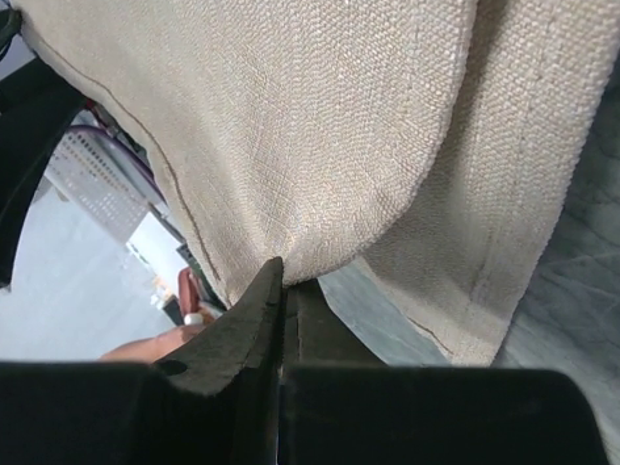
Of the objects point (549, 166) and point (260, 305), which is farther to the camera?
point (260, 305)

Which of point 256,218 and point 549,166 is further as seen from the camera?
point 256,218

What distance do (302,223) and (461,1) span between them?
0.278 feet

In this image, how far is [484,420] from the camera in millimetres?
32

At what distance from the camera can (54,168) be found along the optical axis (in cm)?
93.2

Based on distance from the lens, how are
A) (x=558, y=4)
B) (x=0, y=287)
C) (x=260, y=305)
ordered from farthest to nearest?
(x=0, y=287), (x=260, y=305), (x=558, y=4)

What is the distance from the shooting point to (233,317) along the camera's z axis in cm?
10.1

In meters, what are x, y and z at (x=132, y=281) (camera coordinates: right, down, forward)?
(-0.978, 0.269, 2.843)

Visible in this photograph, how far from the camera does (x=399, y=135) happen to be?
0.310ft

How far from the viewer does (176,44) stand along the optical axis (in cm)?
15.7

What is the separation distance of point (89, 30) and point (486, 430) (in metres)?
0.227

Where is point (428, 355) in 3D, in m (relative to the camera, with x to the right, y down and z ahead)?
(0.049, 0.050, 0.214)

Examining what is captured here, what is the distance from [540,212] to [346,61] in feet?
0.142

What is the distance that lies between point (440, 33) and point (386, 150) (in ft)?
0.099

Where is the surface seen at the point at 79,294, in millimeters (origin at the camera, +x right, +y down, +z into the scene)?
(-1270, 342, 2845)

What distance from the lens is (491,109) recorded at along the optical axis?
7.7 cm

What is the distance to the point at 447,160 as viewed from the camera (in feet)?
0.308

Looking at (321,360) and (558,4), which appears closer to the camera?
(558,4)

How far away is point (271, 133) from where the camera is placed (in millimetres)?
136

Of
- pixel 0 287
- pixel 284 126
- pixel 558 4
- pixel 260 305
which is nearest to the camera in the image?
pixel 558 4

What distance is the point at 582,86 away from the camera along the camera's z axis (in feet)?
0.203

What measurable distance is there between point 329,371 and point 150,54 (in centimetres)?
17.2

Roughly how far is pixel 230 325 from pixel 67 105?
24.8 centimetres
